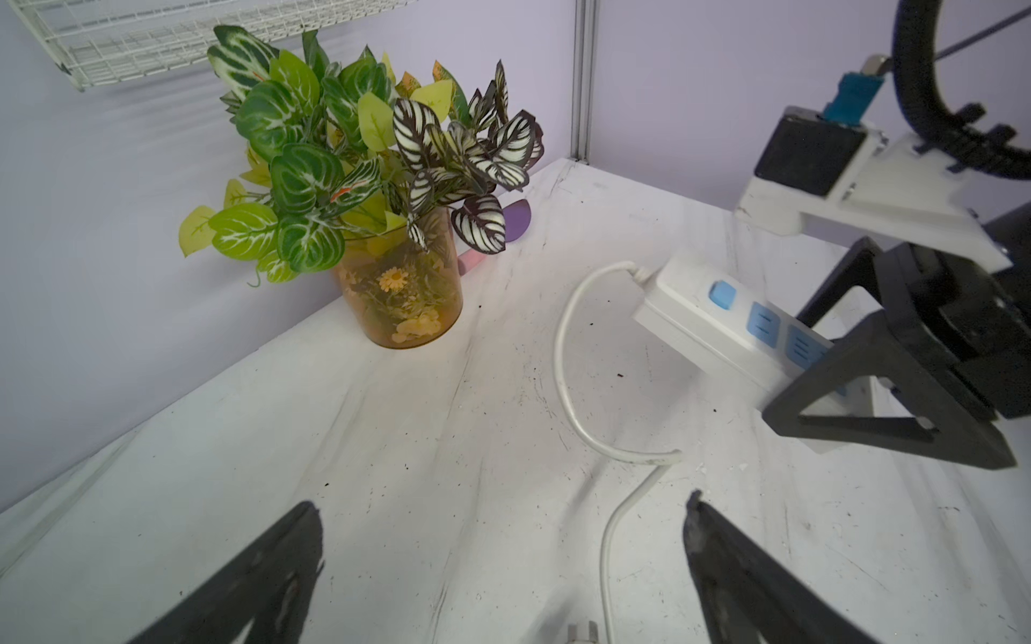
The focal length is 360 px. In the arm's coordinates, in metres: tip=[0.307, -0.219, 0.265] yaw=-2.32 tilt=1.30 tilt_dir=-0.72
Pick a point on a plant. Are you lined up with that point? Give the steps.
Plant: at (301, 178)
Spot straight below the gripper: below the image
Error right in the image ≈ -0.138 m
Error up in the image ≈ 0.203 m
Image right, in the arm's axes = (cos(yaw), sin(yaw)) = (cos(-2.32), sin(-2.32)) = (-0.681, -0.732)
Image up, in the arm's axes = (-sin(yaw), cos(yaw)) = (0.732, -0.681)
Move = error right × image right + error up × image up = -0.138 × (-0.681, -0.732) + 0.203 × (0.732, -0.681) = (0.243, -0.037) m
Target = tip + move = (0.307, -0.219) + (0.243, -0.037) = (0.550, -0.256) m
Distance to move = √(0.243² + (-0.037)²) = 0.246 m
Lined up (within 0.02 m)? 0.246 ≥ 0.02, so no
